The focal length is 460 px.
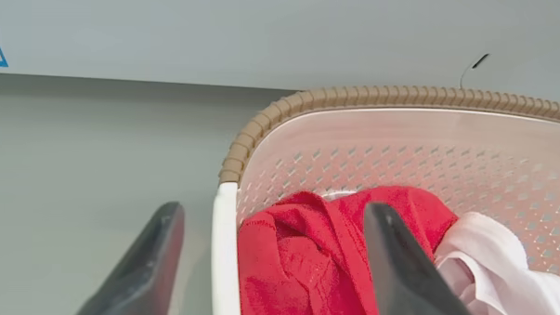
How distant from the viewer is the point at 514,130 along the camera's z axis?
0.314 meters

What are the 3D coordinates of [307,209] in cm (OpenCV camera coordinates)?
(1.9, 3.5, 30.3)

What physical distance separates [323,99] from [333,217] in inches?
3.03

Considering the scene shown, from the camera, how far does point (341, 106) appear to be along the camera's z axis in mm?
287

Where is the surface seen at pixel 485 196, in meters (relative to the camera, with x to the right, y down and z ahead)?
(0.162, 0.031, 0.359)

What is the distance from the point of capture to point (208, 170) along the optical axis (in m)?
0.400

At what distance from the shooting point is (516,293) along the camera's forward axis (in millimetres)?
274

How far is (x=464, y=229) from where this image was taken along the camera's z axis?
1.021ft

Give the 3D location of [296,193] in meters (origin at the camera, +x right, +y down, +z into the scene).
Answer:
(0.012, 0.026, 0.317)

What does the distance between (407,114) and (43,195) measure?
11.25 inches

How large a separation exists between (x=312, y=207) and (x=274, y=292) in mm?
67

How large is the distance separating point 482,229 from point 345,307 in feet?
0.356

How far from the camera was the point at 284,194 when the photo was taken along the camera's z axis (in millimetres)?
324

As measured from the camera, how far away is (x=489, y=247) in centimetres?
29.4

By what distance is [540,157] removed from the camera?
0.324 m

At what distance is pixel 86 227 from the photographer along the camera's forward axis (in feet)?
1.151

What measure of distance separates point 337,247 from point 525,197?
0.532 feet

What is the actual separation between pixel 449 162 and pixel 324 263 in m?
0.129
